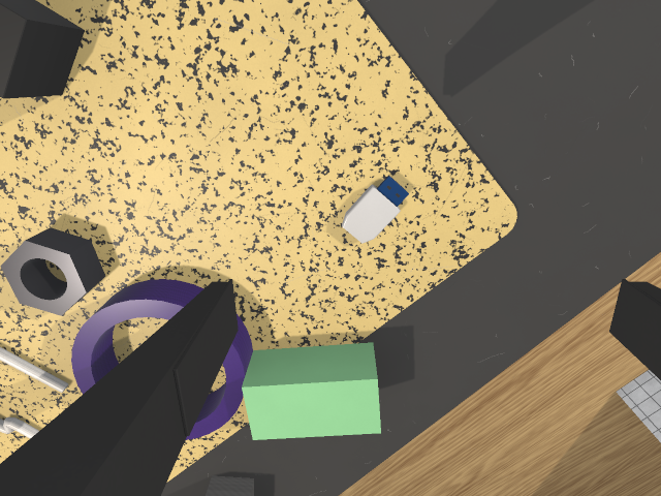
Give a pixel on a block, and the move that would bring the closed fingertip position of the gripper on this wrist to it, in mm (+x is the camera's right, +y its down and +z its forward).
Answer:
(312, 392), offset (-34, 63, 117)

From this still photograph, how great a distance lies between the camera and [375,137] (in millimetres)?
210

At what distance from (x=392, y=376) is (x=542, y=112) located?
0.172 metres

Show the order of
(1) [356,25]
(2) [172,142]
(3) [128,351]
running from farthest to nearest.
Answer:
(3) [128,351] > (2) [172,142] > (1) [356,25]

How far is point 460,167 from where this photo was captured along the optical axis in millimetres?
214

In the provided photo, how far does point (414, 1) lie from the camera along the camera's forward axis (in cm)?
18.9

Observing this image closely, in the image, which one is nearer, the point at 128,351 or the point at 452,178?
the point at 452,178

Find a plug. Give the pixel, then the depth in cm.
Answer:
(374, 210), 21.6 cm

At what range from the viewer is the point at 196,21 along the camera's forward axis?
0.630 feet

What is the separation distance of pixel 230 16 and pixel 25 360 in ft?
0.789

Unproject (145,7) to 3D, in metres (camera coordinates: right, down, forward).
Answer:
(-0.084, -0.108, 0.190)

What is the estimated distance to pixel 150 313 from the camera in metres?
0.222

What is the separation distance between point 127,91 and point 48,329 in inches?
6.06

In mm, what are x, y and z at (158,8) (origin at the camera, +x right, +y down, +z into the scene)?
(-78, -108, 190)

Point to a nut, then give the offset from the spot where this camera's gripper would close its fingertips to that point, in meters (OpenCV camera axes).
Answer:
[40, 279], offset (-0.184, 0.002, 0.123)

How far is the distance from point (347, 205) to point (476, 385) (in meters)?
0.145

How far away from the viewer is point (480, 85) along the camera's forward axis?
0.660ft

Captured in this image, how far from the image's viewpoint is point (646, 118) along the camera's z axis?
20.5 centimetres

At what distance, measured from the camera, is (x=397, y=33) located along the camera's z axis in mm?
194

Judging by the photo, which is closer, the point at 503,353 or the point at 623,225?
the point at 623,225
